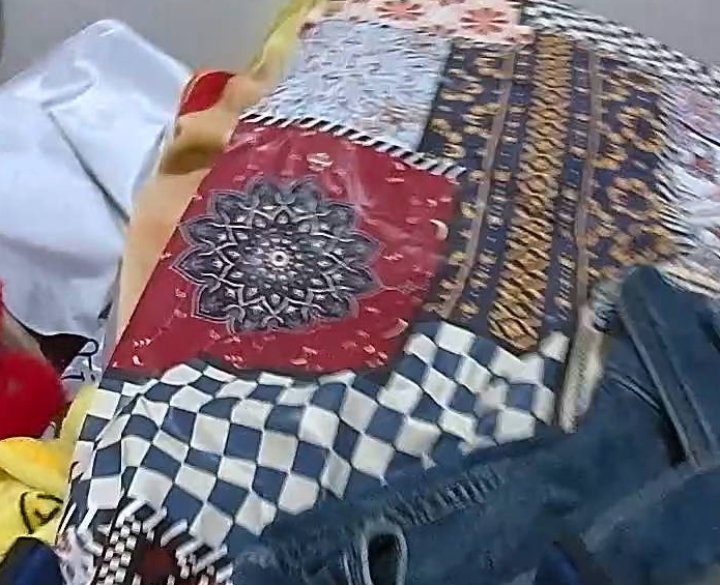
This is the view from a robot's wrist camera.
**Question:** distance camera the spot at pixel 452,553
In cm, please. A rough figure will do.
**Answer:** about 22 cm

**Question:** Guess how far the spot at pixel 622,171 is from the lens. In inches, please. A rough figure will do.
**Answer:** about 17 in

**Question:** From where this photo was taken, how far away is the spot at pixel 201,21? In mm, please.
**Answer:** about 1255 mm

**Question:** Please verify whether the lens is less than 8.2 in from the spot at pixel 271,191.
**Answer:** no

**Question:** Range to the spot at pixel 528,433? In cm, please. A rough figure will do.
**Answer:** about 27 cm

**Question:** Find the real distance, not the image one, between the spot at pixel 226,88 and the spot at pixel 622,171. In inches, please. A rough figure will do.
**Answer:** about 12 in

